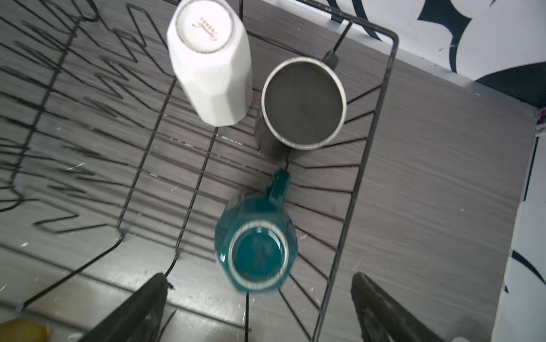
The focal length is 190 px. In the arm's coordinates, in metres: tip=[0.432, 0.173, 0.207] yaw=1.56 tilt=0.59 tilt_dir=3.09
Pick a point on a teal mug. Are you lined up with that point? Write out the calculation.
Teal mug: at (256, 251)
Where the gripper would land: (256, 251)
Offset right in the image ≈ 0.000 m
Offset up in the image ≈ 0.000 m
Image right, in the arm's axes = (cos(yaw), sin(yaw)) = (cos(1.56), sin(1.56)) = (0.011, 1.000)
Image up, in the arm's axes = (-sin(yaw), cos(yaw)) = (-1.000, 0.011)
Move = offset right × image right + offset up × image up = 0.000 × (0.011, 1.000) + 0.000 × (-1.000, 0.011) = (0.000, 0.000) m
New position = tip + move = (0.432, 0.173) + (0.000, 0.000) = (0.432, 0.173) m
Length of the move = √(0.000² + 0.000²) = 0.000 m
Lined up (within 0.02 m)? 0.000 < 0.02, so yes
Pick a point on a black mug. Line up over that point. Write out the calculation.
Black mug: at (303, 103)
Where the gripper would land: (256, 251)
Offset right in the image ≈ 0.044 m
Offset up in the image ≈ 0.119 m
Image right, in the arm's axes = (cos(yaw), sin(yaw)) = (cos(1.56), sin(1.56)) = (0.011, 1.000)
Image up, in the arm's axes = (-sin(yaw), cos(yaw)) = (-1.000, 0.011)
Move = offset right × image right + offset up × image up = 0.044 × (0.011, 1.000) + 0.119 × (-1.000, 0.011) = (-0.119, 0.045) m
New position = tip + move = (0.432, 0.173) + (-0.119, 0.045) = (0.313, 0.218) m
Length of the move = √((-0.119)² + 0.045²) = 0.127 m
Lined up to begin with (within 0.02 m)? 0.127 ≥ 0.02, so no
